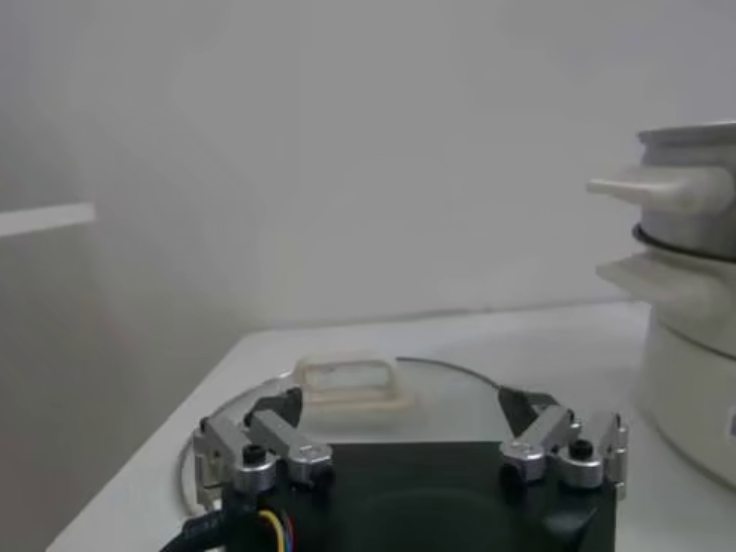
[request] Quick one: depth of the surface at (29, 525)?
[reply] About 89.0 centimetres
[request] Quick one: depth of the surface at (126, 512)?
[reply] About 35.2 centimetres
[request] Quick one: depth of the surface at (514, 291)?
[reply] About 68.6 centimetres
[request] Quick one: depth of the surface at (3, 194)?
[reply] About 72.7 centimetres
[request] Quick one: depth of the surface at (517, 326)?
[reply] About 62.7 centimetres
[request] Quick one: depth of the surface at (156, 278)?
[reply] About 73.7 centimetres
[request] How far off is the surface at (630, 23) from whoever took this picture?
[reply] About 59.0 centimetres
